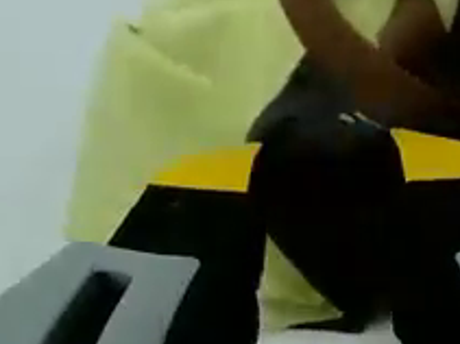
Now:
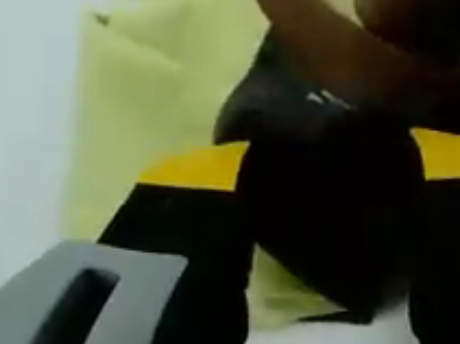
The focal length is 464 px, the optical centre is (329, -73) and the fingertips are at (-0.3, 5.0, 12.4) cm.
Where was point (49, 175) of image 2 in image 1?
[58, 172]
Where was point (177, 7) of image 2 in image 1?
[205, 26]
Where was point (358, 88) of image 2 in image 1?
[388, 111]
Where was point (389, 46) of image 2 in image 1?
[414, 79]
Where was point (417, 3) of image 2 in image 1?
[435, 42]
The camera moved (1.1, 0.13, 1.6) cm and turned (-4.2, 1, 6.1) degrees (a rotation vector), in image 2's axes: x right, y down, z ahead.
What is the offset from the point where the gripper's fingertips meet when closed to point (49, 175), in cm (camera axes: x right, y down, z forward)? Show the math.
In image 1: (58, 172)
Lens distortion: too large to triangulate
Depth by eye ≈ 20.1 cm
Right of the camera ≈ -16.0 cm
Down from the camera ≈ 14.2 cm
From the fingertips = (right, down, depth) - fingertips = (-16.0, 14.2, 20.1) - (-0.3, 5.0, 12.4) = (-15.7, 9.2, 7.7) cm
Between the fingers? no
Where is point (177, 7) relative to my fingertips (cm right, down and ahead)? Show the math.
In image 1: (205, 26)
Lens distortion: too large to triangulate
Depth by eye ≈ 18.9 cm
Right of the camera ≈ -6.5 cm
Down from the camera ≈ 3.4 cm
From the fingertips = (right, down, depth) - fingertips = (-6.5, 3.4, 18.9) - (-0.3, 5.0, 12.4) = (-6.2, -1.6, 6.5) cm
Between the fingers? no
